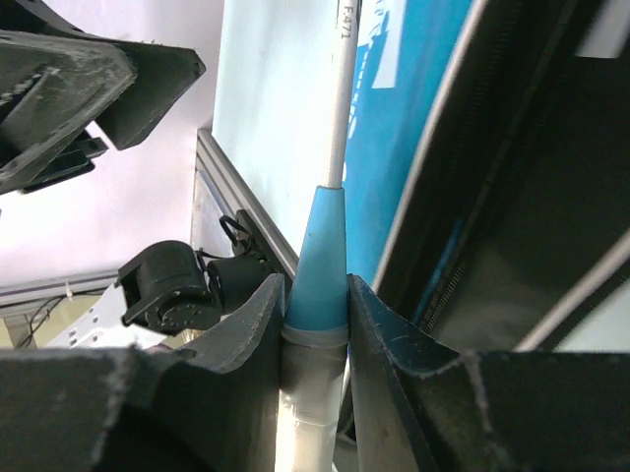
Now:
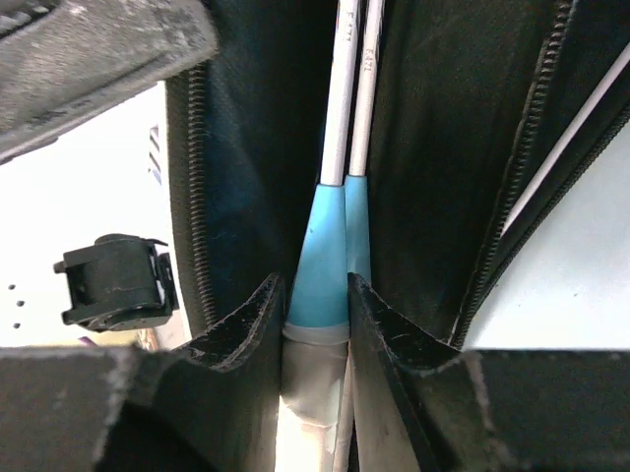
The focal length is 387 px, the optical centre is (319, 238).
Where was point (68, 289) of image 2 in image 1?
[124, 299]
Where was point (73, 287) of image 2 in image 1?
[132, 295]
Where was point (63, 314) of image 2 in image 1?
[122, 318]
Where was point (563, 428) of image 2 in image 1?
on the gripper
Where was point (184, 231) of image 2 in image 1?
moved
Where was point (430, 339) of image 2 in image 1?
on the gripper
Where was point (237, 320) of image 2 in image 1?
on the gripper
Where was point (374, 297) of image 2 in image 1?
on the gripper
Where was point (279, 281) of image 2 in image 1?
on the gripper
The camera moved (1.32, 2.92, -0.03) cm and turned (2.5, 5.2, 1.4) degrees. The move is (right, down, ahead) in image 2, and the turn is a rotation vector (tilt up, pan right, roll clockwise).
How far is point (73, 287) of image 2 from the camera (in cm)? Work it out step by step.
Same point in image 1: (132, 295)
Lens distortion: small
With the camera's turn undone = (132, 295) rotated by (-2.5, -5.2, -1.4) degrees = (87, 321)
Parallax in y = 321 - 287 = 34 px
Pixels from centre = 321 - 238 = 83 px
Depth = (focal length × move down - pixels from centre × move ahead) / parallax = (387 × 2.92 - 83 × (-0.03)) / 34 = (1130.04 - (-2.49)) / 34 = 1132.53 / 34 = 33.3 cm
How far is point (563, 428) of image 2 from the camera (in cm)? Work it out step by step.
Same point in image 1: it moves with the camera, so can't triangulate
Estimated depth ≈ 3.0 cm
